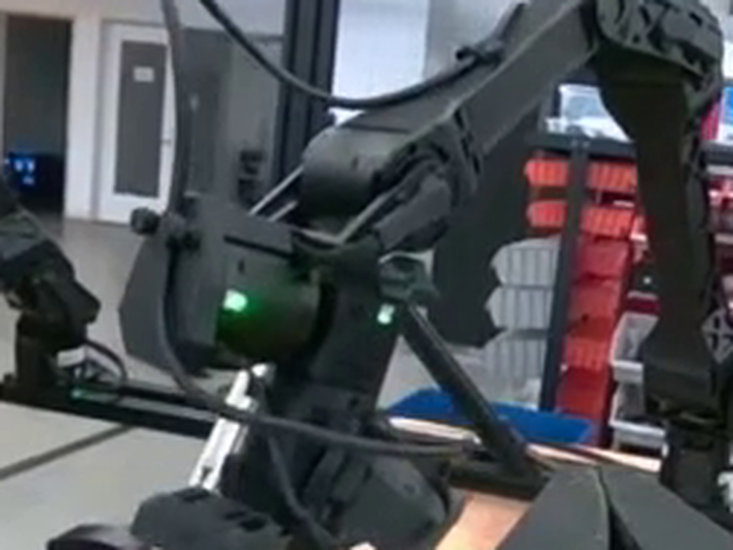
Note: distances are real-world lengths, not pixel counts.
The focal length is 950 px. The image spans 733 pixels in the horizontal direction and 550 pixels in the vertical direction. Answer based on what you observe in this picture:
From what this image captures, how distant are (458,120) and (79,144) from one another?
514.0cm

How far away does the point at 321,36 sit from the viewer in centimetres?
79.3

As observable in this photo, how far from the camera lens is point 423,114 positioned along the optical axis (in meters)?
0.478

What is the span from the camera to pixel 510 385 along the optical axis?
2.823m

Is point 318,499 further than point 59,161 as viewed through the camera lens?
No

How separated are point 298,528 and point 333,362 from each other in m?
0.081

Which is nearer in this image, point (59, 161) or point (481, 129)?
point (481, 129)

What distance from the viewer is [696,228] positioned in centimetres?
64.6

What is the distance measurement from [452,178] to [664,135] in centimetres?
22.3

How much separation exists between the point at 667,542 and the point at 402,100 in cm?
43.5

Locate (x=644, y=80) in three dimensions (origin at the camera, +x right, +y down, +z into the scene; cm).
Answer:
(18.2, -12.7, 59.6)

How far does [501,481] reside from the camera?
0.761 m

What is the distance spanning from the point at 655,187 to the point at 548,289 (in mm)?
2100

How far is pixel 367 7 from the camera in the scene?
16.373 feet

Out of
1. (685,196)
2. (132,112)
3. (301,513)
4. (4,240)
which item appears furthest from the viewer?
(132,112)

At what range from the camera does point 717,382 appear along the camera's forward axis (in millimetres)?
688

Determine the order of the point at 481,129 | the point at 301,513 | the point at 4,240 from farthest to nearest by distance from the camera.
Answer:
the point at 4,240, the point at 481,129, the point at 301,513

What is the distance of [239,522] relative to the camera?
0.424m

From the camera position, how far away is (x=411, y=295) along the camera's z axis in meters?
0.455

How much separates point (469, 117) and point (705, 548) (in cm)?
41.7

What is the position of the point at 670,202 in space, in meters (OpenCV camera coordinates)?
(0.217, -0.052, 0.643)

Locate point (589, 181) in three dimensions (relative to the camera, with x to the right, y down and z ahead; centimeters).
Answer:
(63.6, -26.3, 260.1)

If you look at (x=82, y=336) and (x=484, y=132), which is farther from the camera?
(x=82, y=336)
